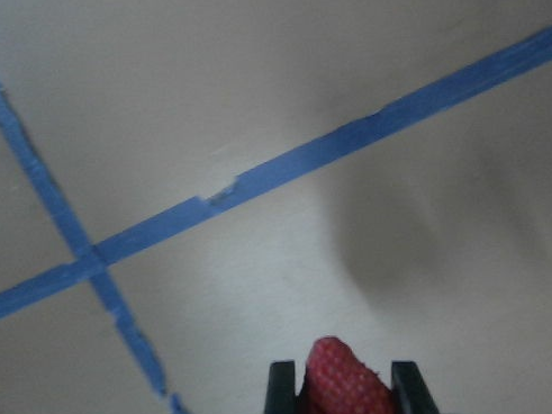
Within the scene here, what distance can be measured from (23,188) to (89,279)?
4.3 cm

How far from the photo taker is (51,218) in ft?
0.684

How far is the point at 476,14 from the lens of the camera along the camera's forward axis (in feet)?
0.537

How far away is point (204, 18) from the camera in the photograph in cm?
18.0

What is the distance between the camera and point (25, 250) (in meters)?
0.214

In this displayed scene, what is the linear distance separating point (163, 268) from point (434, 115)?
0.115m

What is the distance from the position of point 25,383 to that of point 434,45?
21.3cm

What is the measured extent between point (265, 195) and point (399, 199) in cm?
4.8

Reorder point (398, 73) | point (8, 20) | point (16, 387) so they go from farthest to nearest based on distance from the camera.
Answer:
point (16, 387) → point (8, 20) → point (398, 73)

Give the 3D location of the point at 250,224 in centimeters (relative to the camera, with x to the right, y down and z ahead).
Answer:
(-0.9, 0.6, 19.4)

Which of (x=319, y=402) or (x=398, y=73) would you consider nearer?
(x=319, y=402)

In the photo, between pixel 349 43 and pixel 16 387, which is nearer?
pixel 349 43

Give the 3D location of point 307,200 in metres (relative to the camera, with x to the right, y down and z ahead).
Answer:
(0.011, -0.002, 0.188)

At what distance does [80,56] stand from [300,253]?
0.351ft

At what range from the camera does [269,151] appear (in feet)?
0.612

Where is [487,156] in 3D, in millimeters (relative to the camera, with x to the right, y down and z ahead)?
(71, -17, 173)

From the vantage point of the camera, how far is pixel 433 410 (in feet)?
0.411

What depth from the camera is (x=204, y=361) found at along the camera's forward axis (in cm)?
21.0

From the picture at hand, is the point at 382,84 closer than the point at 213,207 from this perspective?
Yes

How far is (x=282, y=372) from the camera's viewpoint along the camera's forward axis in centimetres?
14.9

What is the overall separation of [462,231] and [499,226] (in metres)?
0.013

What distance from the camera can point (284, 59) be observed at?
178mm

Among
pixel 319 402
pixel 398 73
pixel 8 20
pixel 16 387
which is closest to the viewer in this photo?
pixel 319 402
